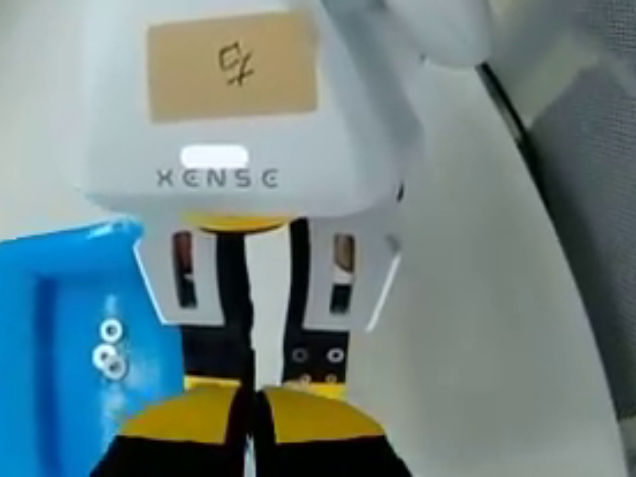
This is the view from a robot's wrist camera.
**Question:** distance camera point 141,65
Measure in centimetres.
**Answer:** 6.8 cm

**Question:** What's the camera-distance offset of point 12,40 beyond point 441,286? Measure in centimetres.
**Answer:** 10.0 cm

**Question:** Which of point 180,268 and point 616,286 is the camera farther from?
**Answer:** Point 616,286

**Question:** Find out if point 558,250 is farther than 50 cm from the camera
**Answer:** No

